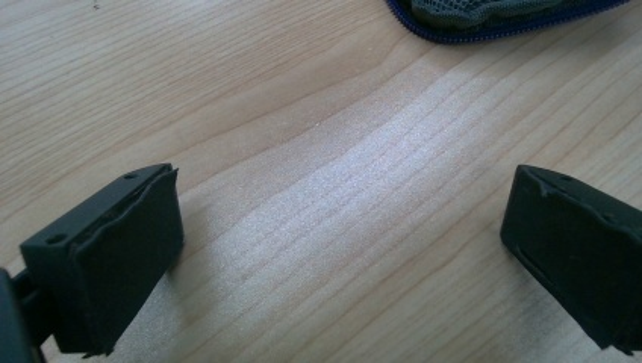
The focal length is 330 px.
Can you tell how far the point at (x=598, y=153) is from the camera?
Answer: 10.8 centimetres
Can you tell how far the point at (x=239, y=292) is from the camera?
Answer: 9.1 centimetres
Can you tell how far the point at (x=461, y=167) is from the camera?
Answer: 10.6 centimetres
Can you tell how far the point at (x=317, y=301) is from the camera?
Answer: 9.1 centimetres
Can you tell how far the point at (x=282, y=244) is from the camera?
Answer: 9.6 centimetres
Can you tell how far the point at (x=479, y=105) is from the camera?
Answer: 11.5 centimetres
